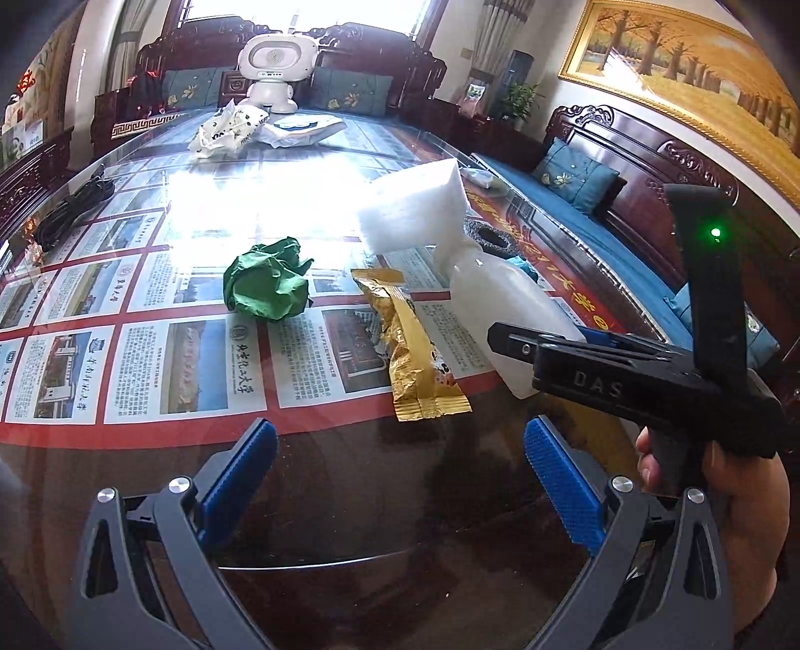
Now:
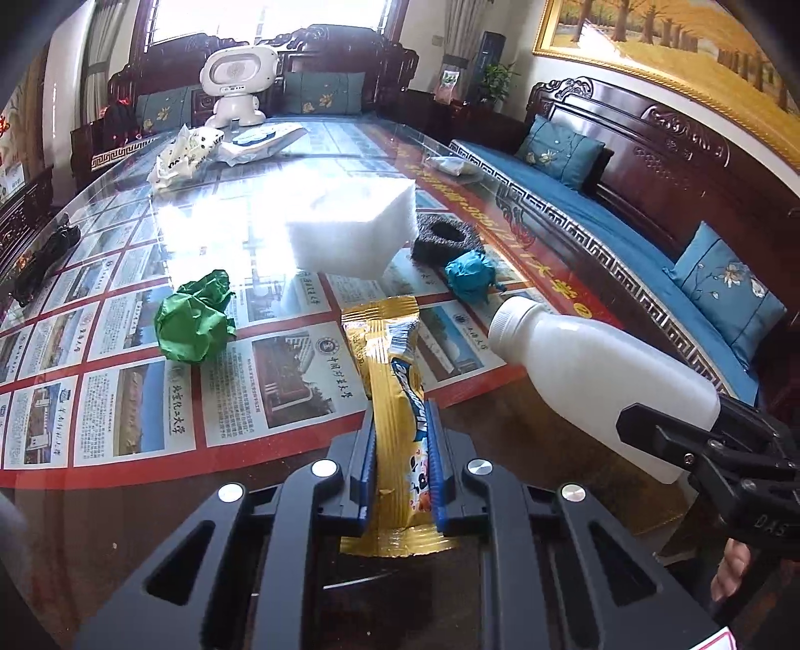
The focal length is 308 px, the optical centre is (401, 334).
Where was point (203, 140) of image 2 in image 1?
[247, 118]
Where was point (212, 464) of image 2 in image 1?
[286, 425]
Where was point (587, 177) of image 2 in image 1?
[599, 203]
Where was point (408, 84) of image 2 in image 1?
[433, 93]
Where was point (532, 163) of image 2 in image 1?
[546, 184]
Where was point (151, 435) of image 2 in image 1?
[211, 393]
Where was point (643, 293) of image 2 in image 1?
[645, 317]
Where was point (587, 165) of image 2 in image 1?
[600, 192]
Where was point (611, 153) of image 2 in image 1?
[624, 182]
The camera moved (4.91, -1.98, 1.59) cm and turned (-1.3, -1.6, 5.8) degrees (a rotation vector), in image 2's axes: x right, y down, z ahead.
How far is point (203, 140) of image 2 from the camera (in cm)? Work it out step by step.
Match in image 1: (247, 118)
Lens distortion: too large to triangulate
Depth by eye ≈ 36.3 cm
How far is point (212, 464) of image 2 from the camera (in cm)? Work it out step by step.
Match in image 1: (286, 425)
Lens distortion: too large to triangulate
Depth by eye ≈ 12.6 cm
